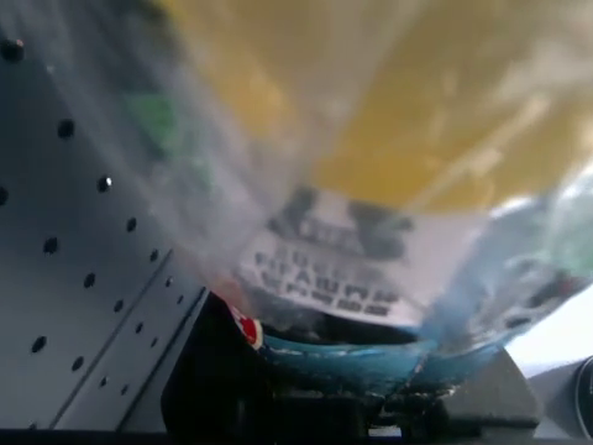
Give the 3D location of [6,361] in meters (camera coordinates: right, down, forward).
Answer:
(-0.084, 0.040, 0.116)

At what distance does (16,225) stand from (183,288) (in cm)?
11.4

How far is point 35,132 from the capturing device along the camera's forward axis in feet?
0.32

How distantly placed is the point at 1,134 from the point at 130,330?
10.7cm

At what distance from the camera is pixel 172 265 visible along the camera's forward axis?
191mm

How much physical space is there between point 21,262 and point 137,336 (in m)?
0.08

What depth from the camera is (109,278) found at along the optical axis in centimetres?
14.8

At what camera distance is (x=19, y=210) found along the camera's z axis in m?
0.10

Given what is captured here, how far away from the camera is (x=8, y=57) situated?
88 millimetres

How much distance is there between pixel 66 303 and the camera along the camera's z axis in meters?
0.13

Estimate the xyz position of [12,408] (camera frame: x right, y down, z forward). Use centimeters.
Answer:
(-8.9, 5.8, 12.4)

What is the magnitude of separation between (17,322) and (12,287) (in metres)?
0.01

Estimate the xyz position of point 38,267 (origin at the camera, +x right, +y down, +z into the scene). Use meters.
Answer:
(-0.074, 0.013, 0.115)

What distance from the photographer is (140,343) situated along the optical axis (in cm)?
18.7

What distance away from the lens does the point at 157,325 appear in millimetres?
197

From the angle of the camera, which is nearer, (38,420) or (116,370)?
(38,420)

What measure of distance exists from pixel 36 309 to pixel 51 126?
0.06 meters

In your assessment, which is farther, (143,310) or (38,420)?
(143,310)

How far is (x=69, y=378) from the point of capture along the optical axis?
14.6 cm
